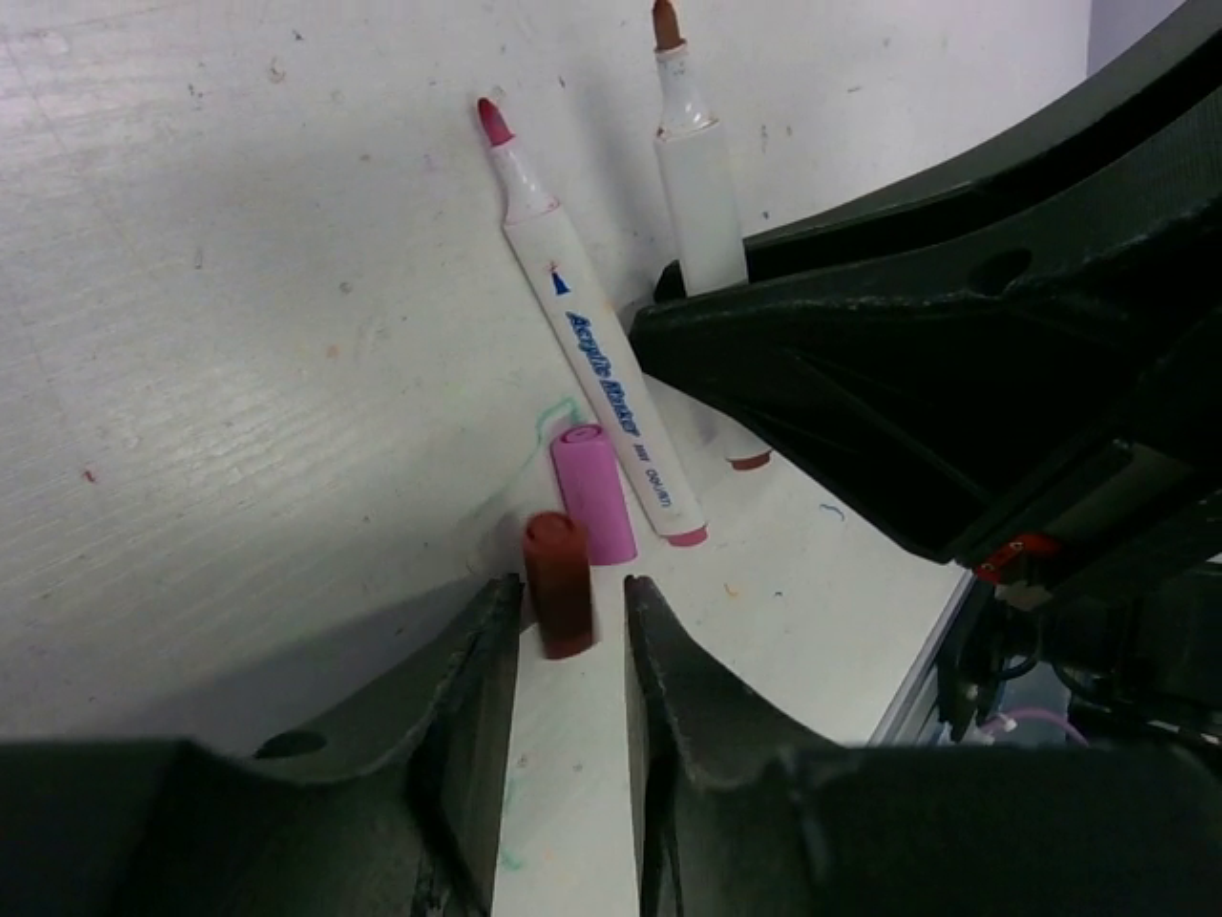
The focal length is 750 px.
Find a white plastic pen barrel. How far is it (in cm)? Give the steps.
Pixel: (541, 234)
Opposite edges: (558, 337), (613, 310)
Size in pixels = sqrt((613 - 558)^2 + (337 - 310)^2) = 61 px
Real size ≈ 1.2 cm
Depth = focal length * real size / size in pixels = 750 * 1.2 / 61 = 14.8 cm
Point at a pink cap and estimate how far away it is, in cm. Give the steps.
Pixel: (583, 453)
Opposite edges: (576, 429), (611, 564)
Size in pixels = sqrt((611 - 576)^2 + (564 - 429)^2) = 139 px
Real size ≈ 3.1 cm
Depth = focal length * real size / size in pixels = 750 * 3.1 / 139 = 16.7 cm
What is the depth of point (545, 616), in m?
0.155
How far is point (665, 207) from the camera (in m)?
0.174
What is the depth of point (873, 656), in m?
0.331
